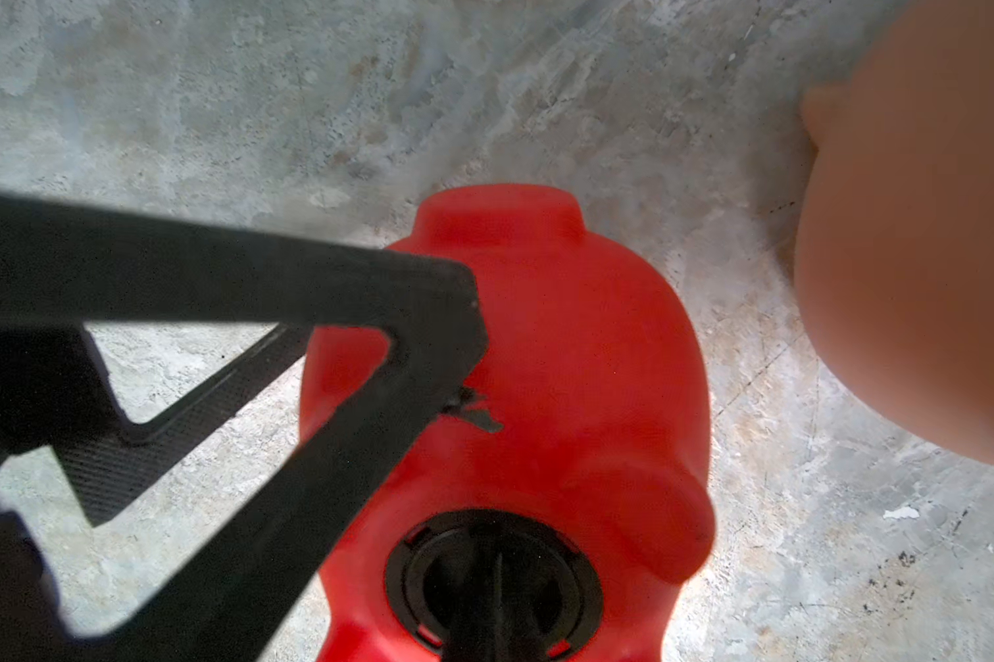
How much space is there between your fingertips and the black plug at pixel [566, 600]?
0.7 inches
